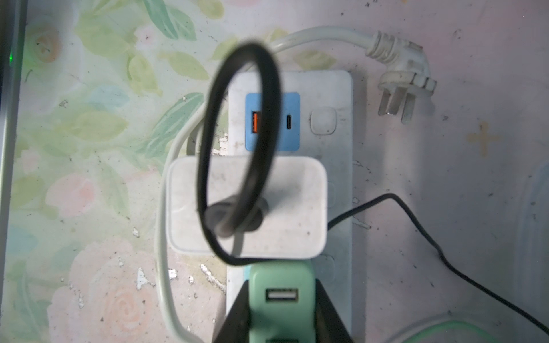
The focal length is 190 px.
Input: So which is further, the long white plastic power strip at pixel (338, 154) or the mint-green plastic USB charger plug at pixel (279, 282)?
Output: long white plastic power strip
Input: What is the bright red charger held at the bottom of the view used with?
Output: It's mint green, not red; its port suggests a charging cable.
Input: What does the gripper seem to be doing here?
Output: Plugging in or unplugging a charger
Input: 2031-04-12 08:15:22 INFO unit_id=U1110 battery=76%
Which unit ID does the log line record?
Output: The log line records unit ID U1110.
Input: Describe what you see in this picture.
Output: A white power strip lies on a surface with a faded floral pattern, and a white adapter with a black cord sits on top of it. A green charger is at the bottom between dark gripper fingers. A white plug with metal prongs lies at the upper right, and a thin black cable runs off to the right.
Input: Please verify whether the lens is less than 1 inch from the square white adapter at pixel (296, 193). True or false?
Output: False
